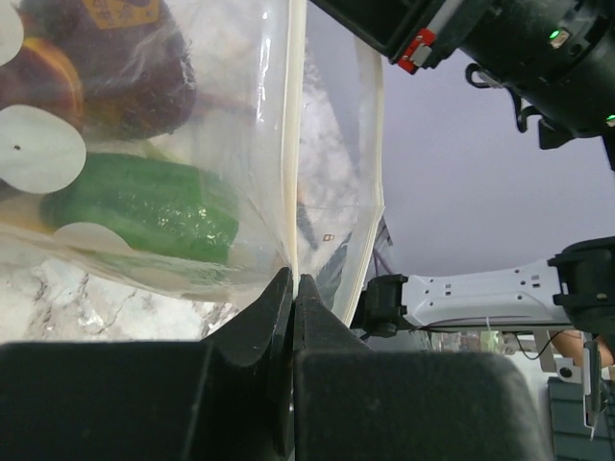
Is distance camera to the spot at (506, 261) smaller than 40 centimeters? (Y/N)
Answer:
N
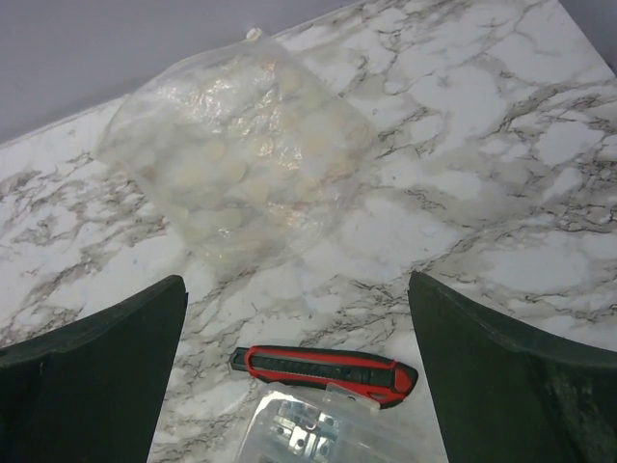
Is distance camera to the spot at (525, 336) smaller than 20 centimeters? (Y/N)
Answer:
Y
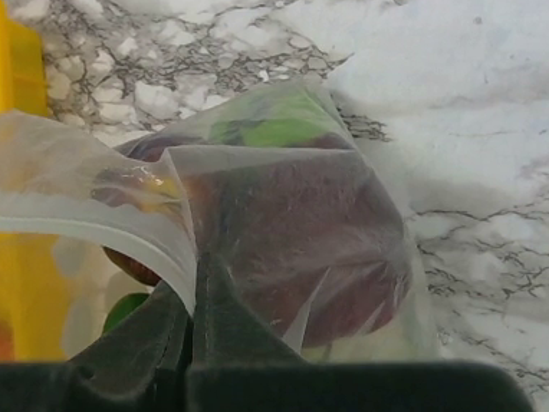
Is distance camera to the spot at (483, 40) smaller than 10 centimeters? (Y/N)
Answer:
N
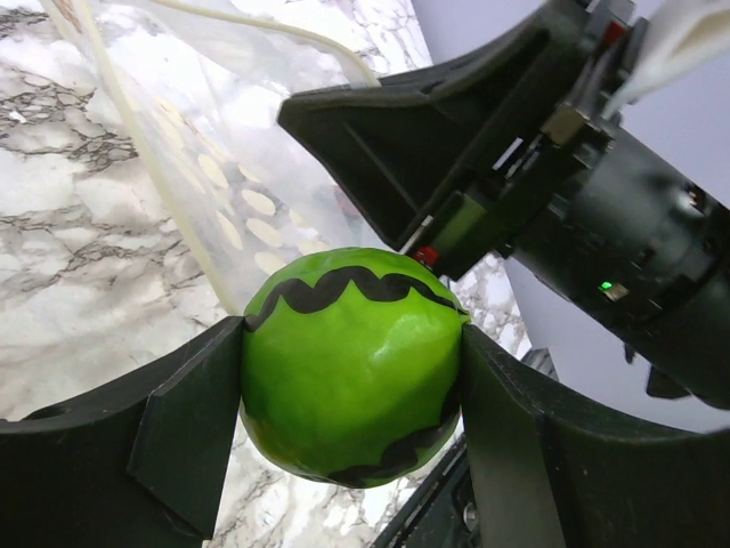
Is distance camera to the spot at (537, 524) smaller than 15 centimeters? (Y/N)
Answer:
Y
